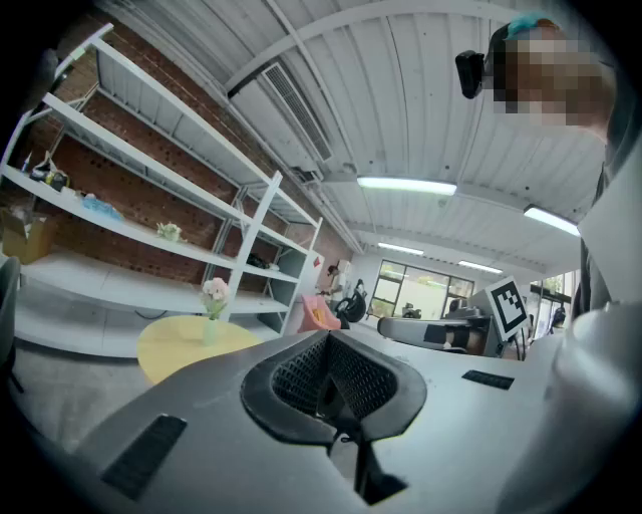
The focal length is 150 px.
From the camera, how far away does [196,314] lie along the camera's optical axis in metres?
1.392

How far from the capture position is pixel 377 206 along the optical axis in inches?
116.93

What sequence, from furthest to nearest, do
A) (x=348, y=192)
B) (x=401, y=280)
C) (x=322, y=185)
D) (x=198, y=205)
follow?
(x=401, y=280), (x=348, y=192), (x=322, y=185), (x=198, y=205)

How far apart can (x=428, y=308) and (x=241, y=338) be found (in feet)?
18.705

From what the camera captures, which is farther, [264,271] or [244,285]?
[244,285]

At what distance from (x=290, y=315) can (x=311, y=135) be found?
2.436 metres

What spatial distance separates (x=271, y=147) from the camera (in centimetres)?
173.1

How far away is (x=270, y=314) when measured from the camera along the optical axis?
2.166 metres

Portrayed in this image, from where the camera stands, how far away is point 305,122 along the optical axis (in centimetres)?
133.0

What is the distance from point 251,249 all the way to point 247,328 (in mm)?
1107

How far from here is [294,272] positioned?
7.323ft

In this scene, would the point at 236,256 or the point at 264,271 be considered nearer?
the point at 264,271

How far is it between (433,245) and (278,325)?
3.762m

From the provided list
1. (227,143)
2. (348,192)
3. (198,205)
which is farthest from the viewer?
(348,192)

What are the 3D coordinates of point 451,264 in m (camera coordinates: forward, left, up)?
(4.412, -4.488, -0.280)

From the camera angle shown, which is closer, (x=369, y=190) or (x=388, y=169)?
(x=388, y=169)

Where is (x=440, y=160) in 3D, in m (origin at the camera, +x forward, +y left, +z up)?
(1.383, -1.413, 1.172)

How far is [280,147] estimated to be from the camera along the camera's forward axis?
1.701m

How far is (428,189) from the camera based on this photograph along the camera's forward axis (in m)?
1.466

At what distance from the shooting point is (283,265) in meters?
2.346

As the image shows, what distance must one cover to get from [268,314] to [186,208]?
1.794 meters

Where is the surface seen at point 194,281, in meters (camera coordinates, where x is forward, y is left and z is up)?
(1.411, 1.486, -0.286)

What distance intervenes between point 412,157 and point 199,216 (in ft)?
8.541
